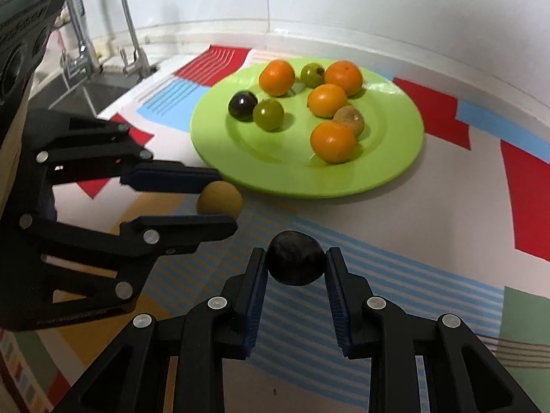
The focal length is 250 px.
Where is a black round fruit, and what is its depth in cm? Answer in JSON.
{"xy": [295, 263], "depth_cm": 10.2}
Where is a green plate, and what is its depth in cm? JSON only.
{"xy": [400, 150], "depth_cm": 19.0}
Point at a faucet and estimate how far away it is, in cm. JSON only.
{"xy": [142, 63], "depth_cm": 34.6}
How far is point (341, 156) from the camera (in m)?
0.18
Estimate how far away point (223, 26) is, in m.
0.34
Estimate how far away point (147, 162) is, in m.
0.12
